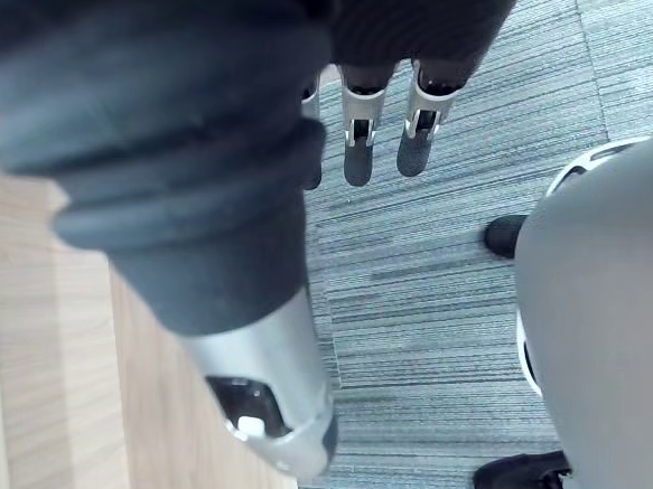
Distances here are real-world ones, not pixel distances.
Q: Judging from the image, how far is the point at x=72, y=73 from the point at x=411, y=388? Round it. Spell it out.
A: Twenty-five inches
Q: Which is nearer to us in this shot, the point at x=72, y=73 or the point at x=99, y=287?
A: The point at x=72, y=73
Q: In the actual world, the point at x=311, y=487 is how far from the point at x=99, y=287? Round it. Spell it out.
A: Twenty-four inches
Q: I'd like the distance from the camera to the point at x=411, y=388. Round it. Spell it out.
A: Twenty-three inches
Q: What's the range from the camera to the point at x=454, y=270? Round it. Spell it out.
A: Twenty-two inches
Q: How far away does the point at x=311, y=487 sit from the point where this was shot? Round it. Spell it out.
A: Twenty-five inches
